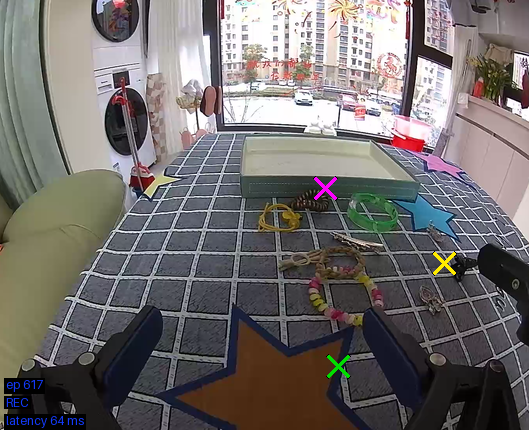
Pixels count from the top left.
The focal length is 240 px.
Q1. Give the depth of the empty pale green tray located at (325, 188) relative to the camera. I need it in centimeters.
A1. ~33.5 cm

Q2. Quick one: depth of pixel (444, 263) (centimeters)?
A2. ~23.3 cm

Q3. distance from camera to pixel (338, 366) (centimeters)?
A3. ~14.8 cm

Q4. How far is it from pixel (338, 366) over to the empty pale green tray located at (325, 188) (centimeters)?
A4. ~24.1 cm

